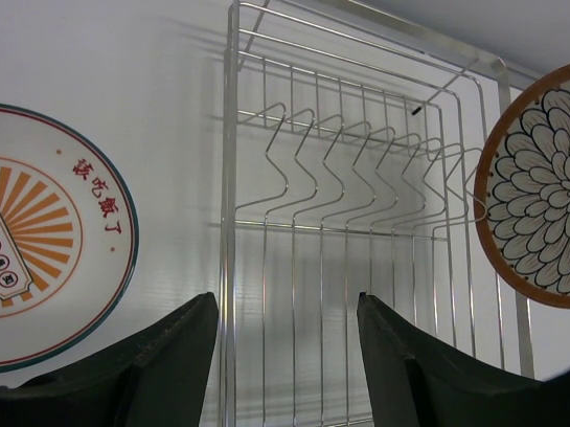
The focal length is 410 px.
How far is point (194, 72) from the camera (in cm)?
39.8
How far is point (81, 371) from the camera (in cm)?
7.9
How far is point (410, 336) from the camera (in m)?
0.098
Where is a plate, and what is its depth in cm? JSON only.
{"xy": [51, 225], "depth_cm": 32.6}
